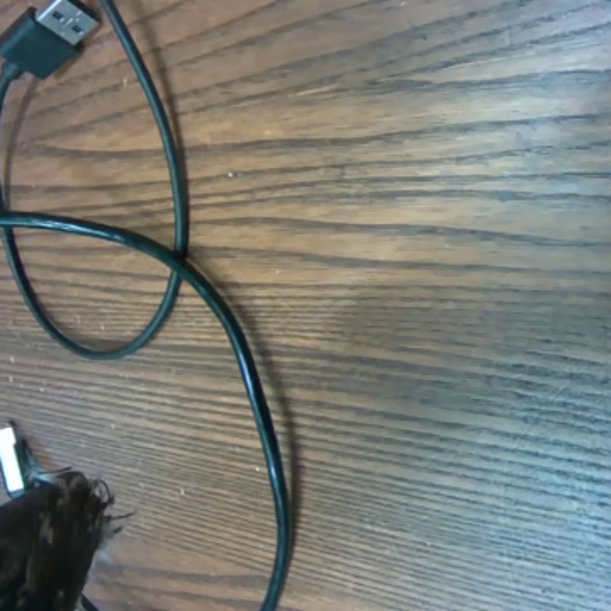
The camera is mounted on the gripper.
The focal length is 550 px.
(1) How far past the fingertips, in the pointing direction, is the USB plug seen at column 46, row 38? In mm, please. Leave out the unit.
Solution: 113
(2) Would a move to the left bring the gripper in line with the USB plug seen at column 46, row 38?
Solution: Yep
